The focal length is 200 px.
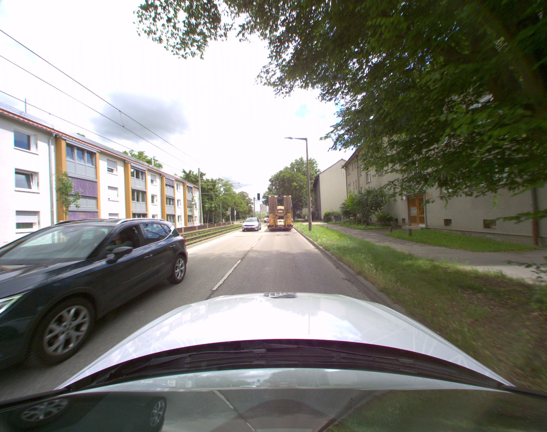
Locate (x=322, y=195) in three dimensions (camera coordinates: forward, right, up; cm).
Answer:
(4194, 916, 391)

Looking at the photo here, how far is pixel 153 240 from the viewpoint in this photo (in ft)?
13.3

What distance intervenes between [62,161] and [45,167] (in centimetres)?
106

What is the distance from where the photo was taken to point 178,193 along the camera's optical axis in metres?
33.9

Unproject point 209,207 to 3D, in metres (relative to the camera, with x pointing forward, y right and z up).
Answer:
(43.20, -14.28, 1.53)

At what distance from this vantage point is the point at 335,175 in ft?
137

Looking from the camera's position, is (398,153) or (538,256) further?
(398,153)

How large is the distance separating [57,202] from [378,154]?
21.8m

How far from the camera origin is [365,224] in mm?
19981

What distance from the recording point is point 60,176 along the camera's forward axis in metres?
15.4

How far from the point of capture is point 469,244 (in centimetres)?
749

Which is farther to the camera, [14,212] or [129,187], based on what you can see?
[129,187]

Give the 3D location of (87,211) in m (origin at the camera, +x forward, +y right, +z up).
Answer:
(17.09, -15.88, 0.30)

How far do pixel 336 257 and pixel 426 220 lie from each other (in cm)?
954

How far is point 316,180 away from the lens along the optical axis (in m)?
47.2

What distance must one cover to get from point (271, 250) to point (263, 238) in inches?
213

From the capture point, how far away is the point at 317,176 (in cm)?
4339

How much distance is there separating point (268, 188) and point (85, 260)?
51608 millimetres

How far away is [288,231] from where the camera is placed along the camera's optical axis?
2017 centimetres

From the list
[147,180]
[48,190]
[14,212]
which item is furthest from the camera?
[147,180]

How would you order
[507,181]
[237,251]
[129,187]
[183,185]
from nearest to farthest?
[507,181] → [237,251] → [129,187] → [183,185]

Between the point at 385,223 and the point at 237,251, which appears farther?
the point at 385,223

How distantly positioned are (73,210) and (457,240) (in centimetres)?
2440
